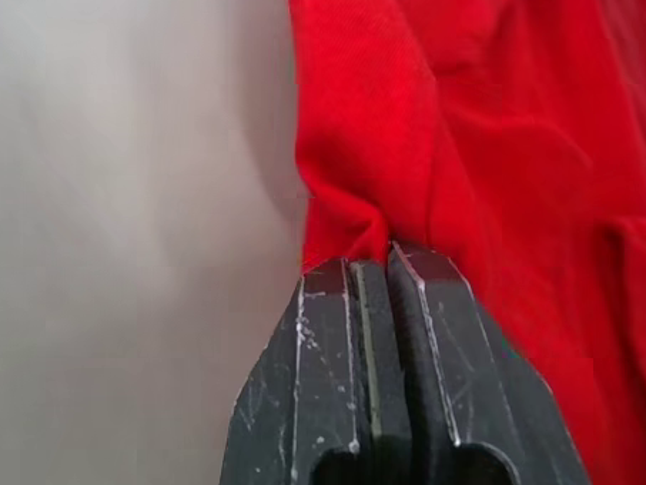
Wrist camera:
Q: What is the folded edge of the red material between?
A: The dark gripper jaws
Q: How much distance separates the camera from the pinched cloth at (354, 223)? Tell me briefly.
A: 9.3 cm from the camera.
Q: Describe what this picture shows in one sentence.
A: A scratched dark gripper is holding the edge of a wrinkled red cloth over a pale, plain surface.
Q: Along the viewing direction, how far away is pixel (288, 258)? Tell me briefly.
A: The depth is 10.2 cm.
Q: Pixel (632, 410) is how far from the camera? Tell me briefly.
A: 13.0 cm from the camera.
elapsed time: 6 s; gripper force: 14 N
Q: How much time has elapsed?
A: The elapsed time is 6 s.
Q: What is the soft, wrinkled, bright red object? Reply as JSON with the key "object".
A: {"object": "cloth"}
